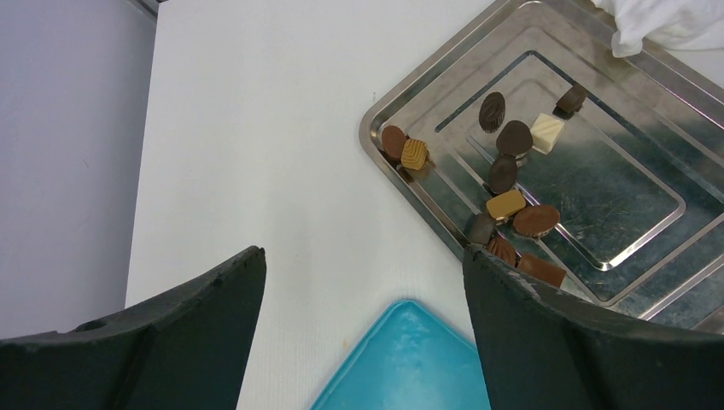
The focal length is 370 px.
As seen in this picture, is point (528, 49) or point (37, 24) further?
point (37, 24)

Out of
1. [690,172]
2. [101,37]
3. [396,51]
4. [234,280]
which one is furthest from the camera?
[101,37]

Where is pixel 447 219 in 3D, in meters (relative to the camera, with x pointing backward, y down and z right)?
(-0.351, 0.012, 0.076)

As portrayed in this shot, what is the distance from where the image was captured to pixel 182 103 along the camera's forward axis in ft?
1.618

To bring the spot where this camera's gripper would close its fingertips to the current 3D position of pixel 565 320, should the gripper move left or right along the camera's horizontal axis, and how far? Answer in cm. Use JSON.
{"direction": "right", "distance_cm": 4.2}

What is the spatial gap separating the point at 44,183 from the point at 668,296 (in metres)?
0.619

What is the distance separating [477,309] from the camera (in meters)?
0.126

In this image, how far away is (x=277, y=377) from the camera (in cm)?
36.4

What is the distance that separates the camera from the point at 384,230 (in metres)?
0.368

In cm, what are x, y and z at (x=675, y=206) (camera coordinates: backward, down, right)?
(-30.1, 0.0, 25.4)

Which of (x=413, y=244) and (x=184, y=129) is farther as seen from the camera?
(x=184, y=129)

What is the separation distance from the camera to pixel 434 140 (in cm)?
37.6

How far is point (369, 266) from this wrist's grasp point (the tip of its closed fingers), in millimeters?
219

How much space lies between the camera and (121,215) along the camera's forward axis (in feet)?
1.624

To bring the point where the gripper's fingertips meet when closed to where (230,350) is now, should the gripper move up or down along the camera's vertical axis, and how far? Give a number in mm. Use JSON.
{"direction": "down", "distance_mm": 24}

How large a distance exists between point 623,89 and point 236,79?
43.2cm

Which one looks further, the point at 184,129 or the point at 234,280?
the point at 184,129

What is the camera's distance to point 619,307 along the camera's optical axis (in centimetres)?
29.5

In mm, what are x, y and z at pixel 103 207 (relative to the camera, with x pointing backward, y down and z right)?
(-472, 1, -341)

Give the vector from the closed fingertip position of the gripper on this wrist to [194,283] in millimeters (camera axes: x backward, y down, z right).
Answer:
(47, 3, -47)

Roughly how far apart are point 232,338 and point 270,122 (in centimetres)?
36.8

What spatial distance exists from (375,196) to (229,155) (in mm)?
196

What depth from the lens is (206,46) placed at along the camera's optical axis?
0.507 metres

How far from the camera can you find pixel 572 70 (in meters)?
0.352

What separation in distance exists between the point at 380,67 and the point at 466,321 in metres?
0.283

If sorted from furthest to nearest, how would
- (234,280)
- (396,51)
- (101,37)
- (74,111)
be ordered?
(101,37) → (74,111) → (396,51) → (234,280)

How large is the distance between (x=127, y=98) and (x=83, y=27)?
95 millimetres
